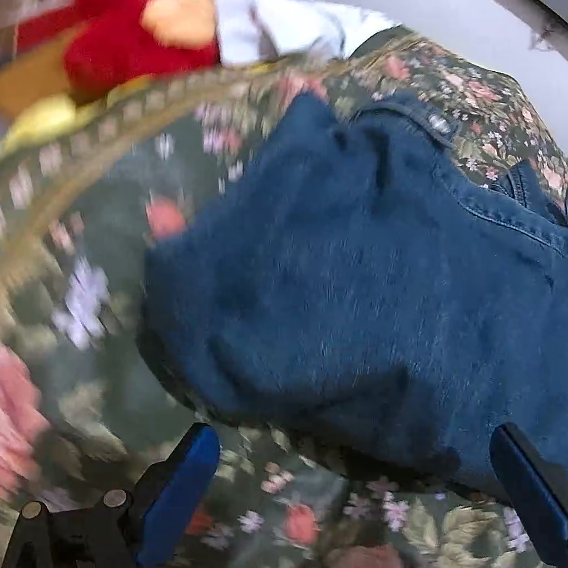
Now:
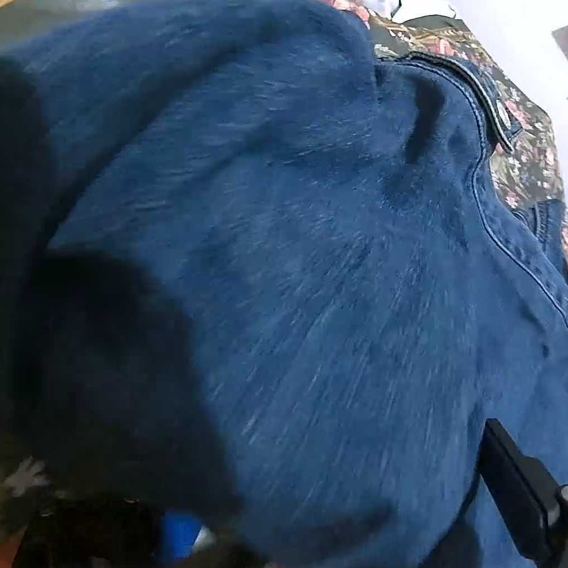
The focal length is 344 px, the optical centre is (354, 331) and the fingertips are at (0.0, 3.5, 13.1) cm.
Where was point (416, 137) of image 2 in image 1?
[382, 169]
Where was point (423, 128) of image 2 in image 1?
[384, 162]
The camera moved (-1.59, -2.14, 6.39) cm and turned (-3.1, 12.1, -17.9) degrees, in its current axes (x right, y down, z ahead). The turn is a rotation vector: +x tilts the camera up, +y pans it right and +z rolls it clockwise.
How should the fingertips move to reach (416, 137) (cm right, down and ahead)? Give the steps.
Match in image 1: (382, 169)
Lens distortion: large, but it has little effect on this depth
With the camera's turn undone = (382, 169) rotated by (3.1, -12.1, 17.9) degrees = (362, 153)
Disparity in x = 362 - 416 = -54 px
Pixels from centre = 362 - 354 = 8 px
Depth = (focal length * move right - pixels from centre * move ahead) / disparity = (344 * (-1.59) - 8 * 6.39) / (-54) = (-546.96 - 51.12) / (-54) = -598.08 / (-54) = 11.1 cm
Right of the camera ≈ 2.3 cm
Down from the camera ≈ -7.2 cm
From the fingertips = (right, down, depth) - fingertips = (2.3, -7.2, 11.1) - (0.0, 3.5, 13.1) = (2.3, -10.7, -2.0) cm
Between the fingers? no
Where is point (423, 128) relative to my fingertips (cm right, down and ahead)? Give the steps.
Match in image 1: (384, 162)
Lens distortion: large, but it has little effect on this depth
With the camera's turn undone = (384, 162) rotated by (3.1, -12.1, 17.9) degrees = (367, 147)
Disparity in x = 367 - 423 = -56 px
Pixels from centre = 367 - 354 = 13 px
Depth = (focal length * move right - pixels from centre * move ahead) / disparity = (344 * (-1.59) - 13 * 6.39) / (-56) = (-546.96 - 83.07) / (-56) = -630.03 / (-56) = 11.3 cm
Right of the camera ≈ 2.6 cm
Down from the camera ≈ -7.8 cm
From the fingertips = (right, down, depth) - fingertips = (2.6, -7.8, 11.3) - (0.0, 3.5, 13.1) = (2.6, -11.3, -1.8) cm
Between the fingers? no
